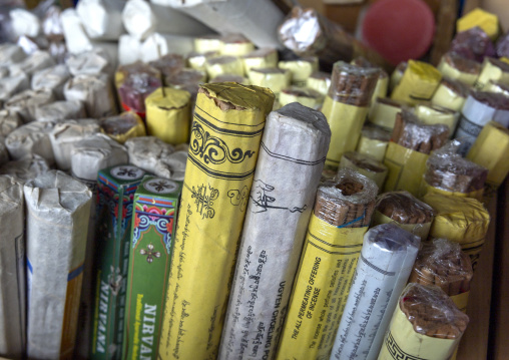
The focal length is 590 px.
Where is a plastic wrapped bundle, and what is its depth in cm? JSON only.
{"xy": [322, 38], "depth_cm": 51.6}
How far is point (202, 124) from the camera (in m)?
0.319
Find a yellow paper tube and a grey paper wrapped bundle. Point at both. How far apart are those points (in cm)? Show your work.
Yellow paper tube: pixel (168, 115), depth: about 43.2 cm
Grey paper wrapped bundle: pixel (157, 156), depth: about 39.9 cm
Difference in the image plane: about 3.2 cm
Depth difference = 43.2 - 39.9 = 3.3 cm
Total distance = sqrt(difference in the image plane^2 + depth difference^2) = sqrt(3.2^2 + 3.3^2) = 4.6 cm
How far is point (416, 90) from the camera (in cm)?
47.1
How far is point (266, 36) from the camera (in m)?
0.546
